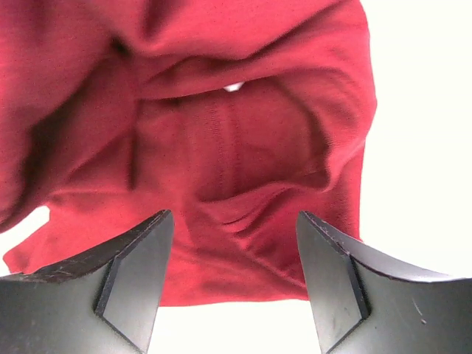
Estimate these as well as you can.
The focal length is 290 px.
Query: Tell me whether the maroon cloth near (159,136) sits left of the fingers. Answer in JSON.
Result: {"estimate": true}
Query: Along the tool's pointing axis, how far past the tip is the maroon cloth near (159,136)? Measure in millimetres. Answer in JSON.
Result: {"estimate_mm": 39}
